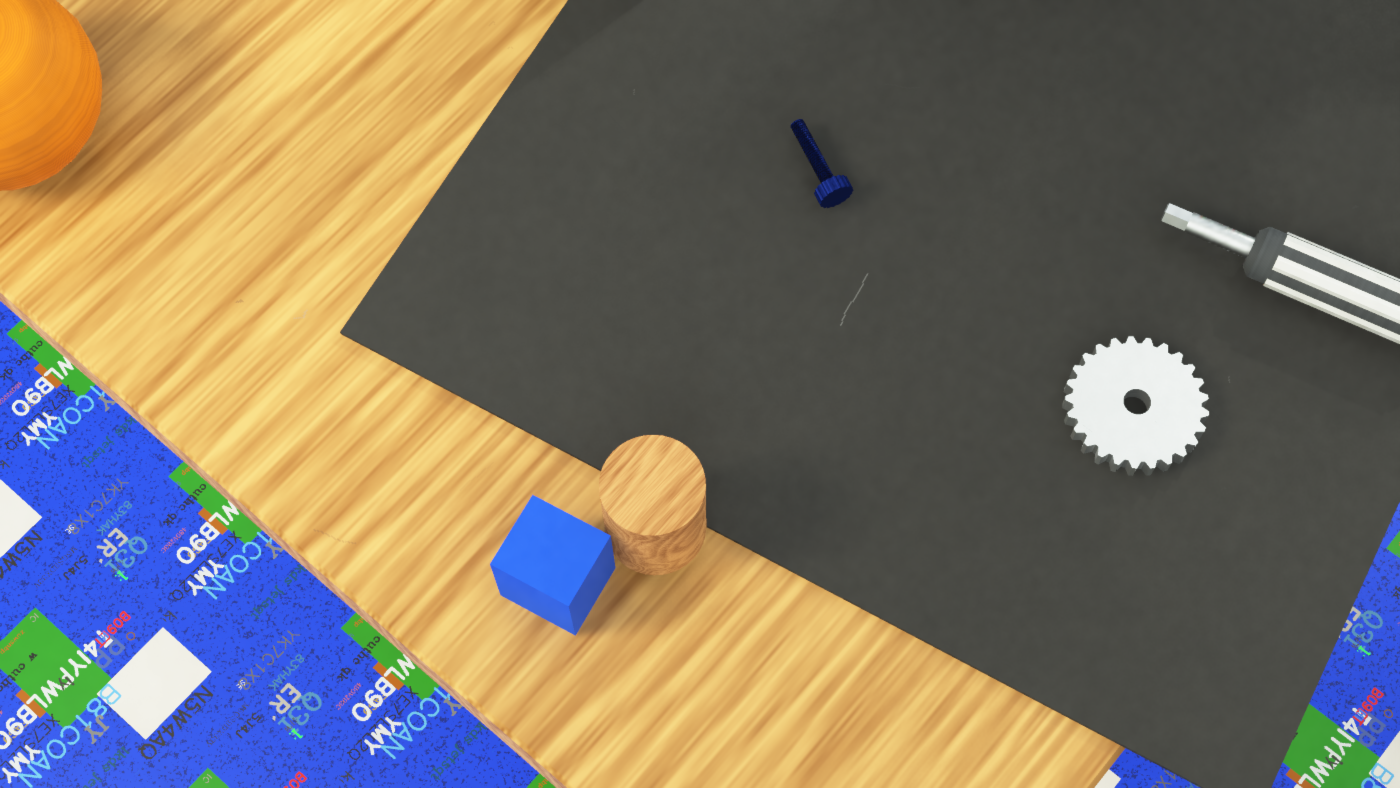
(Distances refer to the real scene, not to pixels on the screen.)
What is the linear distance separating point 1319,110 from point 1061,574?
0.226m

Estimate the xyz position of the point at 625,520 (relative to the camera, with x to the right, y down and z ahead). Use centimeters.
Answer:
(-2.6, 4.3, 68.5)

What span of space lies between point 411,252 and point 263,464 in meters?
0.101

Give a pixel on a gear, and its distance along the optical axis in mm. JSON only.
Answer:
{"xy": [1126, 429], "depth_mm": 737}

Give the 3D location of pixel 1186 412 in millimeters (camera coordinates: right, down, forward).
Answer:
(181, 7, 740)

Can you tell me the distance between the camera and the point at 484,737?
131.8cm

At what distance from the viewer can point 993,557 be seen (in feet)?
2.385

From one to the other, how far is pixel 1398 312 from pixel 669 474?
0.281 meters

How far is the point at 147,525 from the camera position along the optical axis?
4.514 ft

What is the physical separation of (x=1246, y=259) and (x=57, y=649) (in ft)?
2.939

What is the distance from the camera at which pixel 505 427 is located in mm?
750

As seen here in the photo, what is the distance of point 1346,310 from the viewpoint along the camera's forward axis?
0.749 meters

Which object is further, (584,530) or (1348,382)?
(1348,382)

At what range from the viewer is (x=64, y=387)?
141.6 cm

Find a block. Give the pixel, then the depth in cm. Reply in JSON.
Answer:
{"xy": [553, 564], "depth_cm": 69.0}

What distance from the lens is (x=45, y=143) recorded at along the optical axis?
74.7cm

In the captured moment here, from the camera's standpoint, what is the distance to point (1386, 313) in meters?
0.742

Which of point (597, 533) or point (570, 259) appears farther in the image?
point (570, 259)
